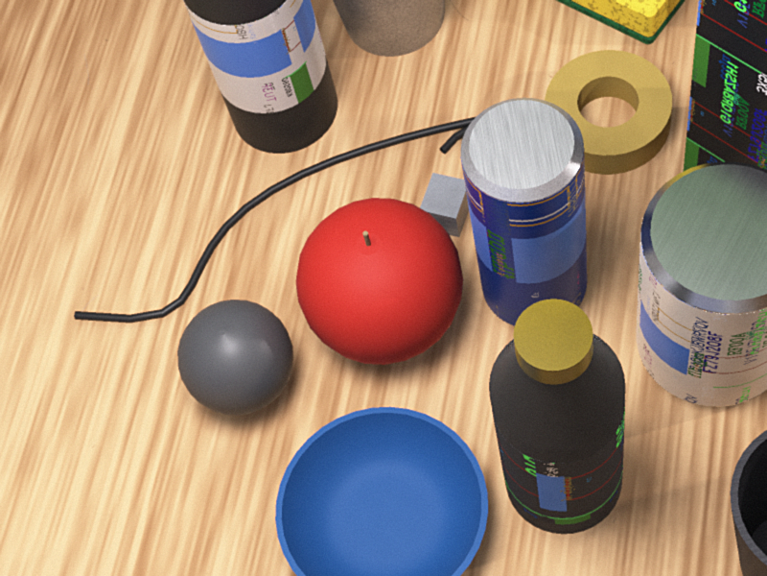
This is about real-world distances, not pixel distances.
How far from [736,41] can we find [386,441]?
24.7 centimetres

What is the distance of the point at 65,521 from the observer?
716mm

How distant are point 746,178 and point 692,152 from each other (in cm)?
9.0

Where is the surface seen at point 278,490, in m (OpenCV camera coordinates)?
(-0.051, 0.098, 0.708)

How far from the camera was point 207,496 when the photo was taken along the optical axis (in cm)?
71.2

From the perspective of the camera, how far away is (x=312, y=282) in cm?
68.6

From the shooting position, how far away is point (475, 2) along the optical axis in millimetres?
827

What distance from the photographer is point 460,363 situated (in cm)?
72.6

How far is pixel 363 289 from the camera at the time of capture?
0.672 metres

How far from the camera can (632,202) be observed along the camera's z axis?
755 millimetres

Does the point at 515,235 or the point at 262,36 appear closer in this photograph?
the point at 515,235

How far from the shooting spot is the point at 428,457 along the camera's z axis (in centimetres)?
69.6

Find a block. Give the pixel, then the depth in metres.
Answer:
[447,203], 0.746 metres

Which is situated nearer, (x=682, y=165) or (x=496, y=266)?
(x=496, y=266)

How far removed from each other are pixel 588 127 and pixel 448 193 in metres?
0.082

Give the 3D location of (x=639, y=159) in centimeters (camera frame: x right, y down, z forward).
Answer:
(13.4, -6.7, 75.7)

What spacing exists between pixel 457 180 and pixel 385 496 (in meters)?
0.170

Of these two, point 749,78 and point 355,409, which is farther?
point 355,409
